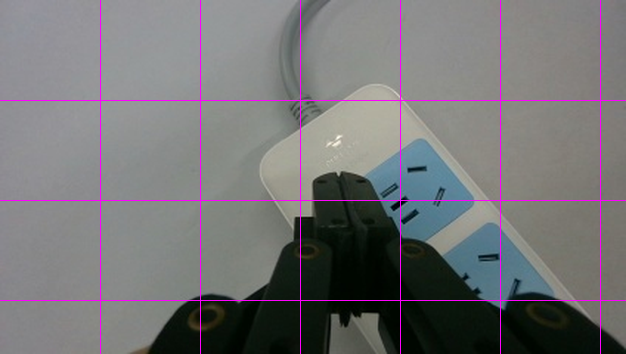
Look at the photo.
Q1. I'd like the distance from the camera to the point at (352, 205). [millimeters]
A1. Approximately 88 mm.

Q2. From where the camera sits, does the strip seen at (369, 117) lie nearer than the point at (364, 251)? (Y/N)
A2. N

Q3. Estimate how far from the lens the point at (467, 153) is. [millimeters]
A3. The depth is 161 mm.

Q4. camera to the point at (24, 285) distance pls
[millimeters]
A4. About 163 mm.

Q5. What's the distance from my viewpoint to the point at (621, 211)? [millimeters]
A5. Close to 149 mm.

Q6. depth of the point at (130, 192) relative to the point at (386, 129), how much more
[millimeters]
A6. About 34 mm further away.

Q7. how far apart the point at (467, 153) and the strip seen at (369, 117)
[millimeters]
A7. roughly 60 mm

